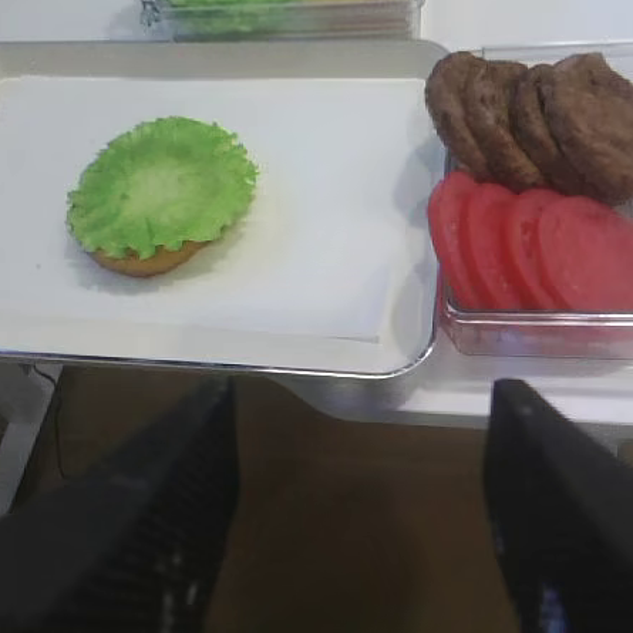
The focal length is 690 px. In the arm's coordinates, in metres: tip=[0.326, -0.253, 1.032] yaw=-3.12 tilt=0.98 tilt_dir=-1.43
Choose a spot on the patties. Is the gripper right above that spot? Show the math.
Patties: at (551, 115)
Going straight down, the gripper lands at: (440, 622)
Error right in the image: about 0.076 m
Error up in the image: about 0.232 m
Image right, in the arm's axes = (cos(yaw), sin(yaw)) = (cos(-3.12), sin(-3.12)) = (-1.000, -0.022)
Image up, in the arm's axes = (-sin(yaw), cos(yaw)) = (0.022, -1.000)
Move = error right * image right + error up * image up = 0.076 * (-1.000, -0.022) + 0.232 * (0.022, -1.000) = (-0.071, -0.234) m
Target = tip + move = (0.326, -0.253) + (-0.071, -0.234) = (0.255, -0.487) m
Length of the move = sqrt((-0.071)^2 + (-0.234)^2) = 0.245 m
Lined up (within 0.02 m)? 0.245 >= 0.02, so no
